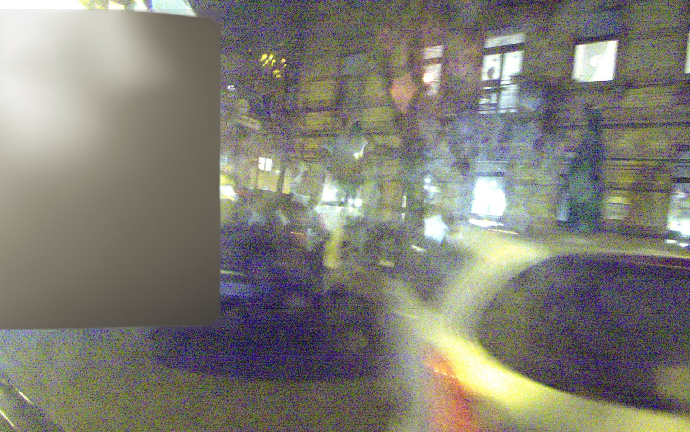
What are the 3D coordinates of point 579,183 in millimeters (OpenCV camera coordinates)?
(5081, -881, 7732)

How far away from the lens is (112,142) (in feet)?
100

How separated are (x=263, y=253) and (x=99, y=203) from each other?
8.68ft

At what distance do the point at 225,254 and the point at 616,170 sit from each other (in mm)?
10175

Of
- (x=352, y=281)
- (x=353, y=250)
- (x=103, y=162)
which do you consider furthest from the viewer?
(x=103, y=162)

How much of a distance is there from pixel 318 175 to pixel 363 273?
665 centimetres

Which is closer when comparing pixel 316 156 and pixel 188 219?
pixel 188 219

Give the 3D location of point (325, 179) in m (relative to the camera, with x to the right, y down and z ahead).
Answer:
(-0.86, -1.78, 14.20)

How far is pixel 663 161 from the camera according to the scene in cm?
784

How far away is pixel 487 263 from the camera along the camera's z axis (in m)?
1.53

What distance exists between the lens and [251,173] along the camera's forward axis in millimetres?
11748

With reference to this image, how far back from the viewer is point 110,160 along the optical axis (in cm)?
3050

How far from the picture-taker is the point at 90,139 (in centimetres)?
2964

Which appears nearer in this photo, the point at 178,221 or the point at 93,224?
the point at 178,221

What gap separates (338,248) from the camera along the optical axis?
28.4 feet

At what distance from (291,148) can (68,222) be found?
11.5m

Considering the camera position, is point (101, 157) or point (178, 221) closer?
point (178, 221)

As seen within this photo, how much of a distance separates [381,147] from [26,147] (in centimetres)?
3203

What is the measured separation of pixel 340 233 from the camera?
8.69 metres

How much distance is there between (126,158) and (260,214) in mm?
33928

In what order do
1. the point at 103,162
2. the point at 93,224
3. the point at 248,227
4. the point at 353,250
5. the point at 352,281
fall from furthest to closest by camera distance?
1. the point at 103,162
2. the point at 353,250
3. the point at 352,281
4. the point at 93,224
5. the point at 248,227

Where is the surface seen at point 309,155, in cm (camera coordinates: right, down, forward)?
(-149, -274, 1443)

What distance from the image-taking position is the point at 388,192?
12.6 metres
